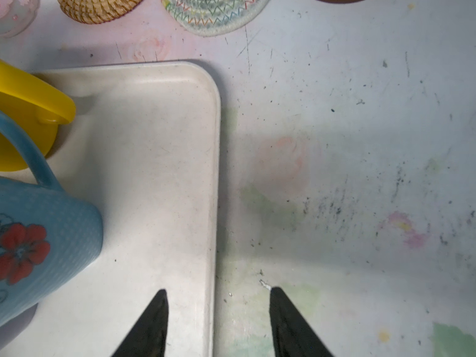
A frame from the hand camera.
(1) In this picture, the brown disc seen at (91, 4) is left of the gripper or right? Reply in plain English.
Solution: To bring the tool in line with the brown disc seen at (91, 4), nudge it left.
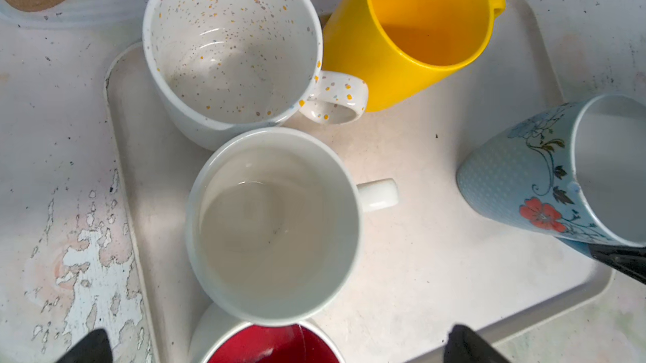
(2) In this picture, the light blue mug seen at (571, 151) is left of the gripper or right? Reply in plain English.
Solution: To bring the tool in line with the light blue mug seen at (571, 151), nudge it right.
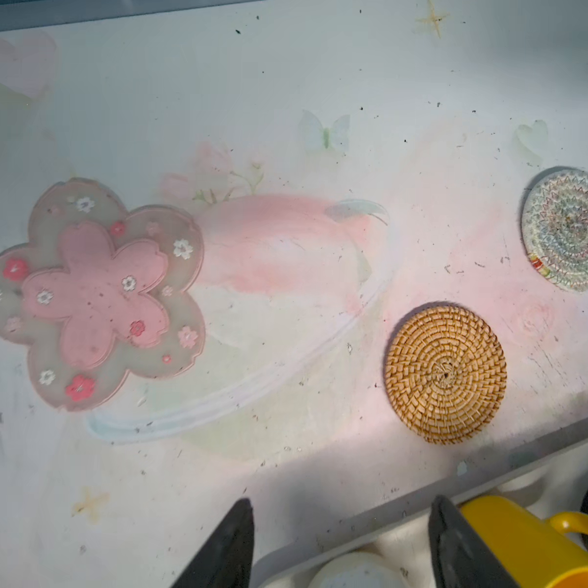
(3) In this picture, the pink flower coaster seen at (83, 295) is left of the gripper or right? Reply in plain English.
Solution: To bring the tool in line with the pink flower coaster seen at (83, 295), nudge it left.
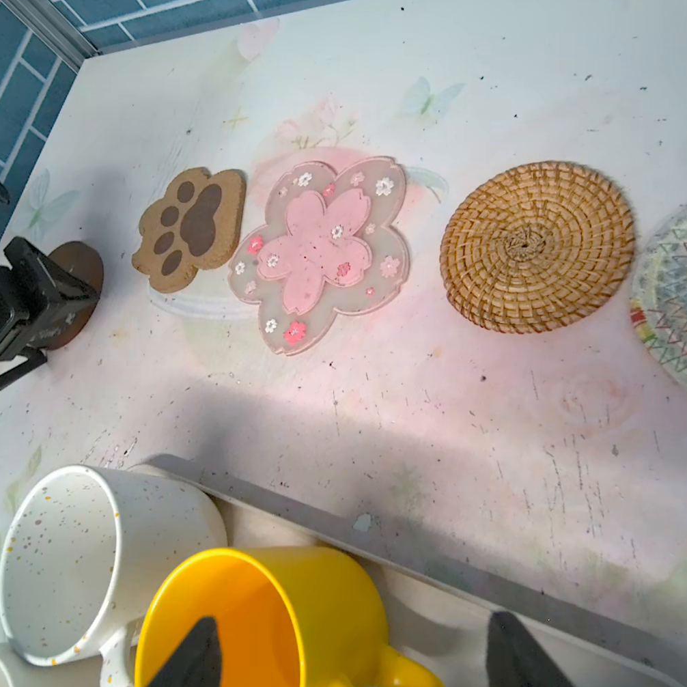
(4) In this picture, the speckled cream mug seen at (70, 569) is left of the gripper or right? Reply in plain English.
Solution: To bring the tool in line with the speckled cream mug seen at (70, 569), nudge it left.
